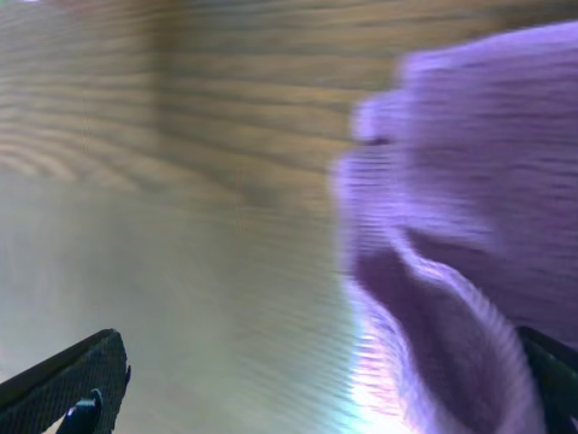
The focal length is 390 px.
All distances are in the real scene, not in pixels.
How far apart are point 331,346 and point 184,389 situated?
105mm

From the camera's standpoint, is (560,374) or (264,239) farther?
(264,239)

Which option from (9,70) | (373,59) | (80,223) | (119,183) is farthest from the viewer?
(9,70)

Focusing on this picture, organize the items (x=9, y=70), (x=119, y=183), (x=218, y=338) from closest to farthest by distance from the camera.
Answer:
1. (x=218, y=338)
2. (x=119, y=183)
3. (x=9, y=70)

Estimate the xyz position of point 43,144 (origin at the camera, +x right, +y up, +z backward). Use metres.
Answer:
(-0.190, 0.057, -0.312)

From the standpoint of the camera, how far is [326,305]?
0.544ft

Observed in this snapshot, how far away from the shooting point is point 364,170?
14.7 centimetres

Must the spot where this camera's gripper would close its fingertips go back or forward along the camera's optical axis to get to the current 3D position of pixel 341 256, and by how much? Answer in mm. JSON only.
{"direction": "forward", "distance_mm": 66}

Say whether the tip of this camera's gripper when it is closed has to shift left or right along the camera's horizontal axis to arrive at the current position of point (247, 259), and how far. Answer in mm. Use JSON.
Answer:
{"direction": "left", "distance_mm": 25}

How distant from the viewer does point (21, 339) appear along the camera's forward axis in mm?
351

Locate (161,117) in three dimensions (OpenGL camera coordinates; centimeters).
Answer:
(-7.2, 5.6, -22.5)

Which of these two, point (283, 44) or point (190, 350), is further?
point (190, 350)

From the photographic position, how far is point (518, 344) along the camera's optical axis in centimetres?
8.4

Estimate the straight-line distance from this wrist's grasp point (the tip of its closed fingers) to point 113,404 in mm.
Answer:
48

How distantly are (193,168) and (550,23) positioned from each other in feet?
0.547

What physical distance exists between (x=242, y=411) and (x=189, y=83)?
0.565 feet

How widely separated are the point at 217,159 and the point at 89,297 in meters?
0.156

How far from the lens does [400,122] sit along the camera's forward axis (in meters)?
0.131

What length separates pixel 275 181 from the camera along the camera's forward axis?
0.589 ft

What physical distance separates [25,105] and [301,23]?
0.899 ft

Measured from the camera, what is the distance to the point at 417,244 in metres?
0.124

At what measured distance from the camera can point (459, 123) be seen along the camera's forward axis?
0.117 m

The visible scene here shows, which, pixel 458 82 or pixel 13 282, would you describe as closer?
pixel 458 82

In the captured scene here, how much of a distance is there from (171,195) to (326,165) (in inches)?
4.01

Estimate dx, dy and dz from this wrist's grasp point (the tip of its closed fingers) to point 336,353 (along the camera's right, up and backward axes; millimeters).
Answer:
(15, -23, -69)

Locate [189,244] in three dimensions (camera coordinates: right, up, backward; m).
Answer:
(-0.054, -0.015, -0.216)

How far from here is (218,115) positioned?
19.9 centimetres
